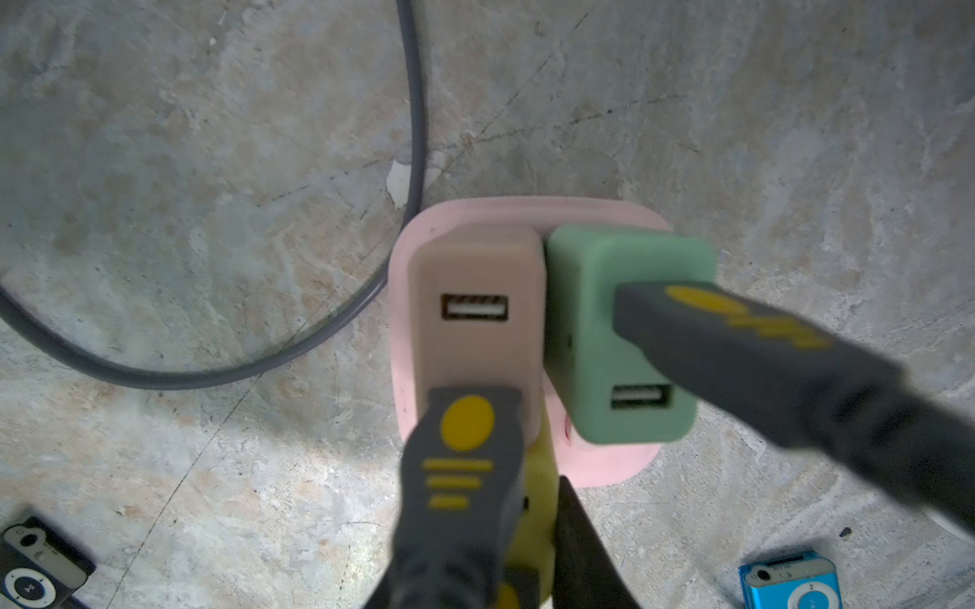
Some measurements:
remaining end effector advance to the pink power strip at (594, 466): 3 cm
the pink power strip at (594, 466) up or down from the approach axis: Down
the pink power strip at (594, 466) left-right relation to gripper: Right
